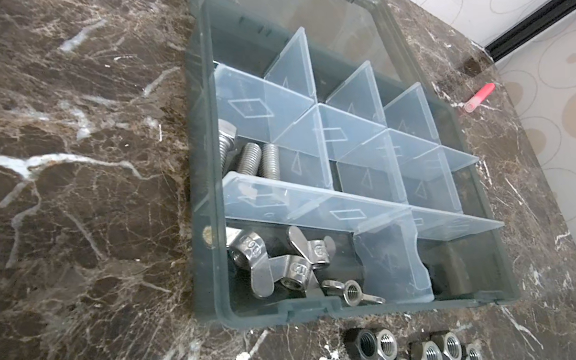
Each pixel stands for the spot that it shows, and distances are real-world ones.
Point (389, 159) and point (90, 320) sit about 22.5 cm from each other.
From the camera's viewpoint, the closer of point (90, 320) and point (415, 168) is point (90, 320).
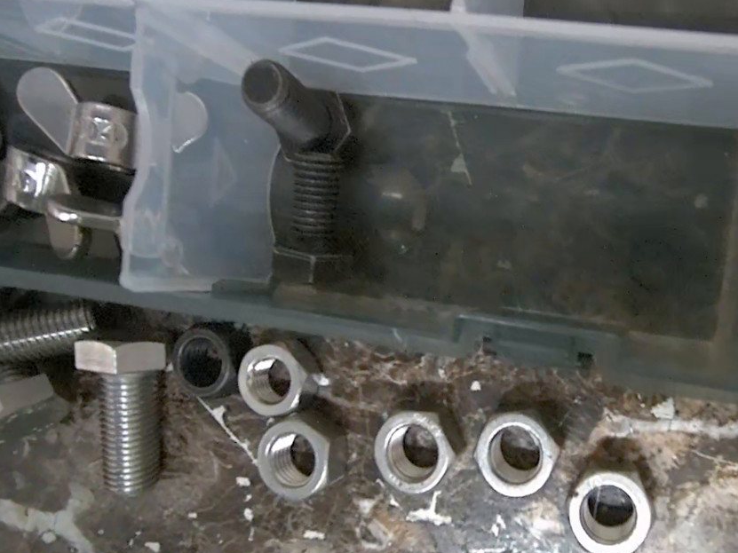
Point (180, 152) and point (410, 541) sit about 12.3 cm from each other.
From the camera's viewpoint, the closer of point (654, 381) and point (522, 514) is point (654, 381).
